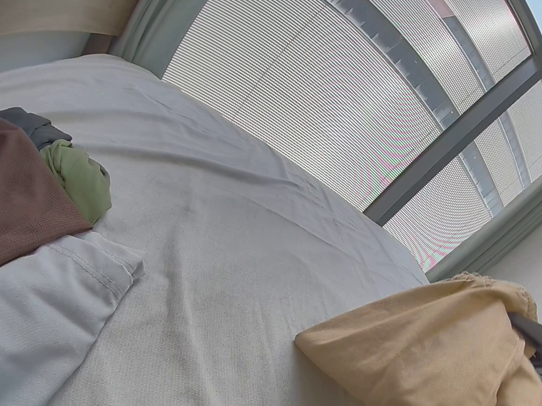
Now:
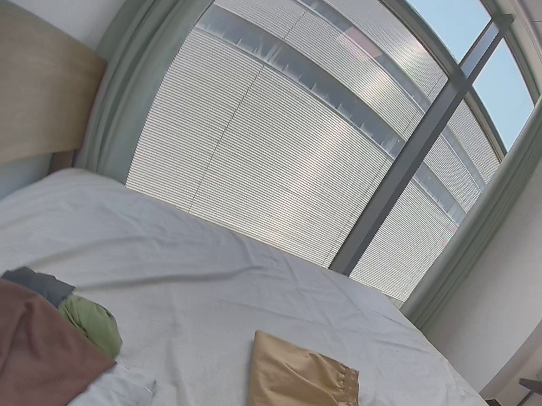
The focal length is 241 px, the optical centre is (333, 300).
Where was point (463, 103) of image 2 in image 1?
[538, 85]
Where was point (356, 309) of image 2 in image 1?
[388, 259]
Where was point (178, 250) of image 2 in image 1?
[208, 142]
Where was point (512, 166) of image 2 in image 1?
out of view
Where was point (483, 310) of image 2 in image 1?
hidden
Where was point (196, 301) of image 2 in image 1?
[220, 193]
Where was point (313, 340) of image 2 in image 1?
[347, 274]
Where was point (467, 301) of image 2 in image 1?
hidden
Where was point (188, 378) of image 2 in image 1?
[189, 274]
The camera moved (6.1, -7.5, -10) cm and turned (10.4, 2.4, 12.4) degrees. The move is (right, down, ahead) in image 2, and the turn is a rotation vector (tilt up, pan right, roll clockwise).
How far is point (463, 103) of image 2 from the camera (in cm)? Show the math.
Same point in image 1: (538, 85)
Lens distortion: too large to triangulate
Depth ≈ 126.9 cm
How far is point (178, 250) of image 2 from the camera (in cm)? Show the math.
Same point in image 1: (208, 142)
Lens distortion: too large to triangulate
Depth ≈ 64.7 cm
